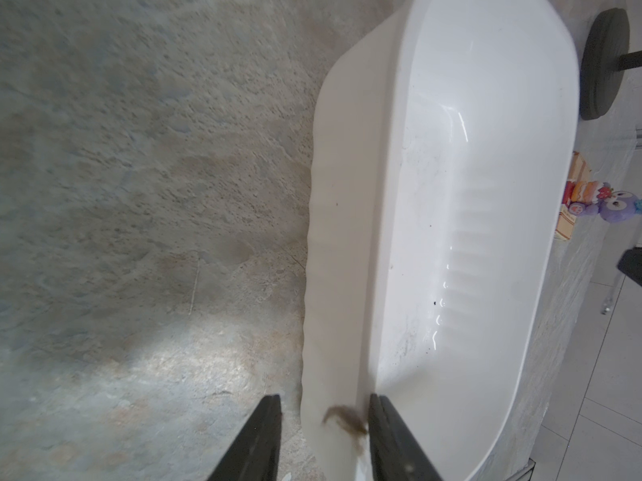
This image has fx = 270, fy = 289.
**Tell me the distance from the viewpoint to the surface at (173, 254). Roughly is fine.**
4 in

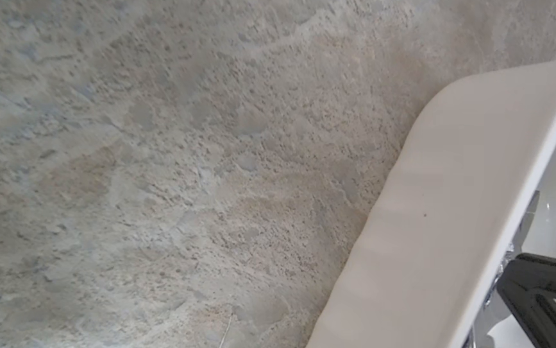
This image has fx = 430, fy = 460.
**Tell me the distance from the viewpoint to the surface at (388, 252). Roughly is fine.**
6 in

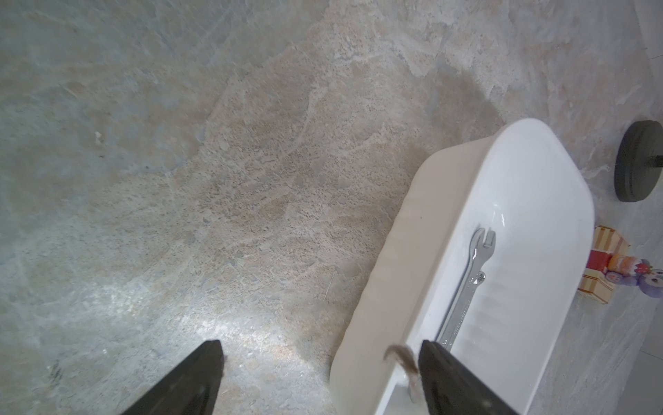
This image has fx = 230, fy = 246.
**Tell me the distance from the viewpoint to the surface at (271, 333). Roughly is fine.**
6 in

